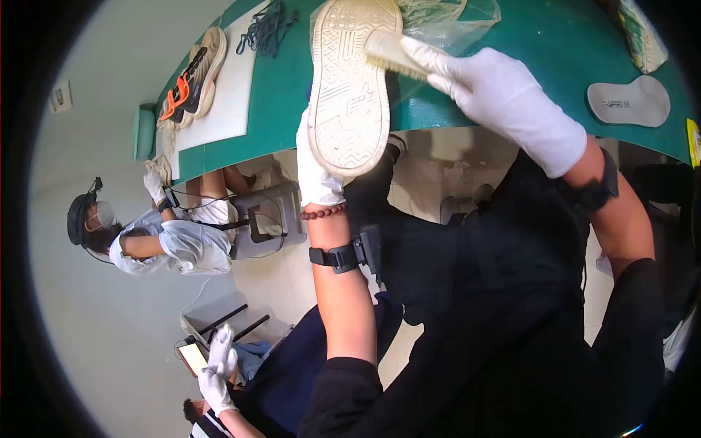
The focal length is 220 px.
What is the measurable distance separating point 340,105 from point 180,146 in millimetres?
752

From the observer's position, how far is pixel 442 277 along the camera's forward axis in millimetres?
401

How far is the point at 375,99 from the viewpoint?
21.8 centimetres

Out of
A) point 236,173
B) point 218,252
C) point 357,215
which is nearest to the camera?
point 357,215

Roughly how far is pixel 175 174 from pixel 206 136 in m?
0.352

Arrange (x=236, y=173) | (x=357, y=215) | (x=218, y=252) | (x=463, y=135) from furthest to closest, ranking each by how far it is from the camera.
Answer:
(x=236, y=173)
(x=463, y=135)
(x=218, y=252)
(x=357, y=215)

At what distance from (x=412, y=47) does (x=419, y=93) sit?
0.091 metres

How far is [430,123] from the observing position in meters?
0.263

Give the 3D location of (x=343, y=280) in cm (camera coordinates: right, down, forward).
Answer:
(-3.5, 8.8, 29.9)

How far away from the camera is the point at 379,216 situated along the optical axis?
55.2 centimetres

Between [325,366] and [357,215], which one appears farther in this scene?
[357,215]

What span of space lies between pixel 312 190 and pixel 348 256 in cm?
10.0

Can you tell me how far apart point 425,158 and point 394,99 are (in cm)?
73.4

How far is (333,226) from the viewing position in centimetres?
29.5

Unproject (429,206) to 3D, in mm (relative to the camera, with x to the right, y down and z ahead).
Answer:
(280, -48, 1002)

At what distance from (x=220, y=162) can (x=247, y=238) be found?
0.577 metres

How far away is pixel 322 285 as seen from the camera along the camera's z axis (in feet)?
0.993

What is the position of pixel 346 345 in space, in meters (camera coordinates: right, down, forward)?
(-0.032, 0.183, 0.279)

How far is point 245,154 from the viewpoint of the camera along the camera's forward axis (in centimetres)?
41.5

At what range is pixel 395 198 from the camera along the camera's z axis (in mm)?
1046

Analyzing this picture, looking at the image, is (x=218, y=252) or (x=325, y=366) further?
(x=218, y=252)

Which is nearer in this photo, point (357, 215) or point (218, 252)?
point (357, 215)

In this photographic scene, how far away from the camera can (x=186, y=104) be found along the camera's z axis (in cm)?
37.2
